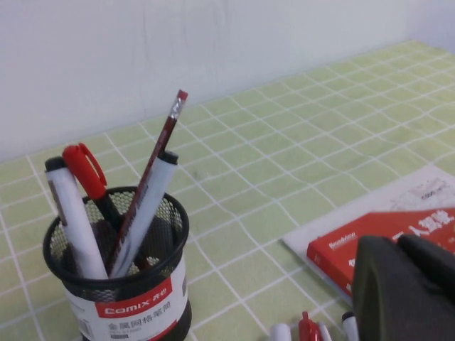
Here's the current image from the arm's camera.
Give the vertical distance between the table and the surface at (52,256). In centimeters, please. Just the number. 9.7
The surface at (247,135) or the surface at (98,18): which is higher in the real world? surface at (98,18)
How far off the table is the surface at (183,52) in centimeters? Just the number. 7.5
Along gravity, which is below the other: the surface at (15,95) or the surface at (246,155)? surface at (246,155)
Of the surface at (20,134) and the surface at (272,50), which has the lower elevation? surface at (20,134)
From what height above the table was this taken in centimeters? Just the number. 28.8
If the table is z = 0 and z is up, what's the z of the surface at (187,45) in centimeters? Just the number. 8.4
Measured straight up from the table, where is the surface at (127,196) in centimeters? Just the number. 9.2
